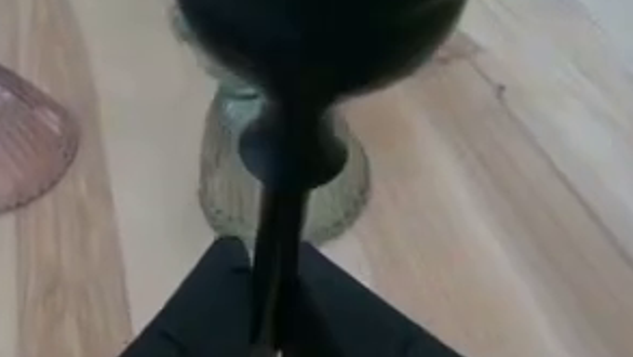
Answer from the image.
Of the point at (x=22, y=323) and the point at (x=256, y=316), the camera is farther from the point at (x=22, y=323).
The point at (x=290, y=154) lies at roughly 8 cm from the camera.
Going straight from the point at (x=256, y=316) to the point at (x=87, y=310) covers 19 cm.
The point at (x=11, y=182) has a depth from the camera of 29 cm.
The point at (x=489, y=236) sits 26 cm from the camera.
